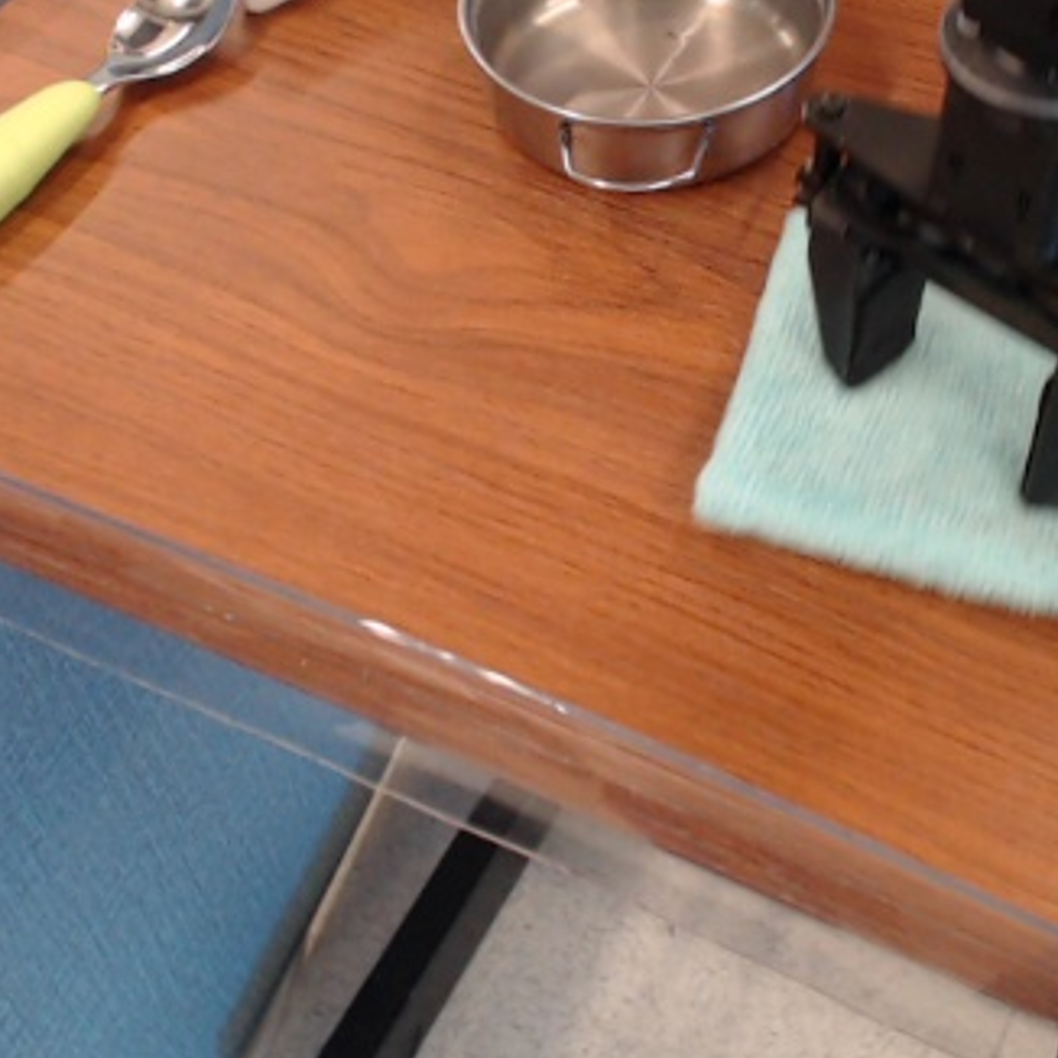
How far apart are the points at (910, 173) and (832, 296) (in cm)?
4.2
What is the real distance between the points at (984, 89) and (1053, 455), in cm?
9.2
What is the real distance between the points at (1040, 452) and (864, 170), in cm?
7.0
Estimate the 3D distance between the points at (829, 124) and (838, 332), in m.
0.06
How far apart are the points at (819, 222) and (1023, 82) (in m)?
0.07
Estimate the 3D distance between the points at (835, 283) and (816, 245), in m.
0.01
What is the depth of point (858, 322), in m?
0.46
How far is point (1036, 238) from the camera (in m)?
0.39
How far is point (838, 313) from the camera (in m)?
0.45
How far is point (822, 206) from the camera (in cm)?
42.1
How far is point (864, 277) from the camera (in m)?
0.45
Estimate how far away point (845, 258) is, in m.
0.43
